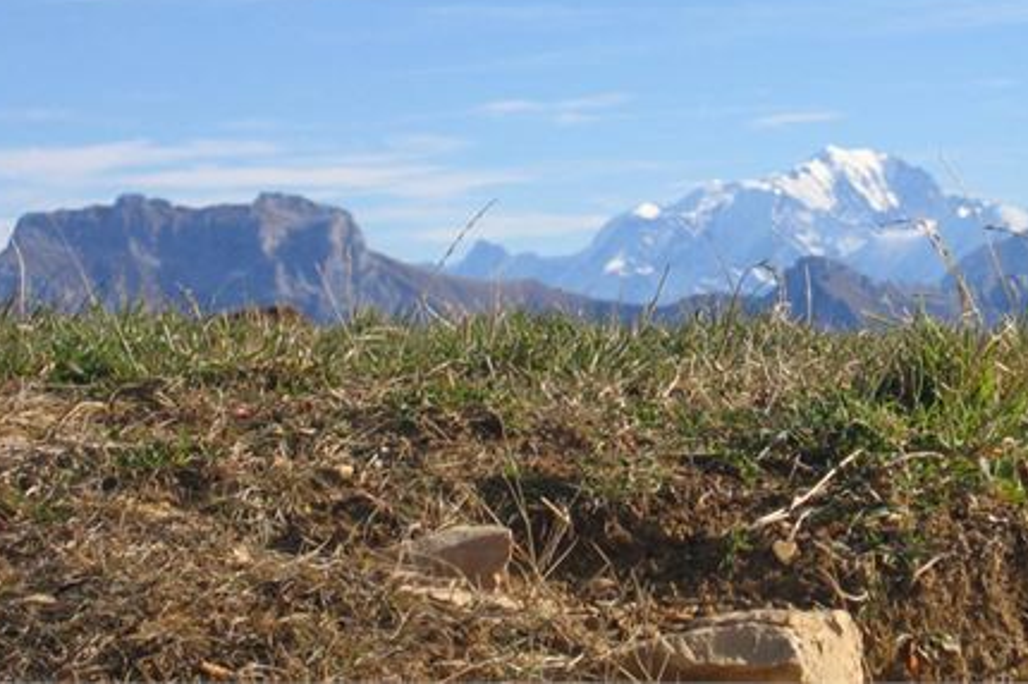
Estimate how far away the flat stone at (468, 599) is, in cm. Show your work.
Edge pixels: (399, 586), (520, 607)
Real size ≈ 28.9 cm
Size in pixels = sqrt((520 - 399)^2 + (607 - 586)^2) = 123 px
Focal length ≈ 2130 px
Depth = focal length * real size / size in pixels = 2130 * 28.9 / 123 = 500.5 cm
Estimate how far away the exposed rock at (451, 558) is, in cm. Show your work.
Edge pixels: (405, 544), (507, 566)
Real size ≈ 25.3 cm
Size in pixels = sqrt((507 - 405)^2 + (566 - 544)^2) = 104 px
Depth = focal length * real size / size in pixels = 2130 * 25.3 / 104 = 518.2 cm
